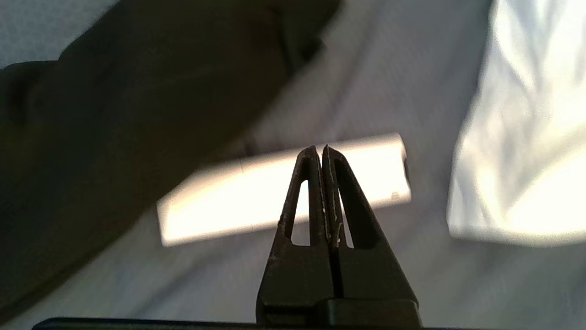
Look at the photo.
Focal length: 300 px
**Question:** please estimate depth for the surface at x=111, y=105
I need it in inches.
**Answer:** About 7.4 inches

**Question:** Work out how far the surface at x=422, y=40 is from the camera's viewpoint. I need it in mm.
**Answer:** About 259 millimetres

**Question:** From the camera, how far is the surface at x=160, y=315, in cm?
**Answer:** About 20.5 centimetres

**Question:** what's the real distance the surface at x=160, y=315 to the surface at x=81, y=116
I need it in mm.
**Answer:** About 145 millimetres

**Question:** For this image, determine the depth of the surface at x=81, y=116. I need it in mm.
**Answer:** About 188 millimetres

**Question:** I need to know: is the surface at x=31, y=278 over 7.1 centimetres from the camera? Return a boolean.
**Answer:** True

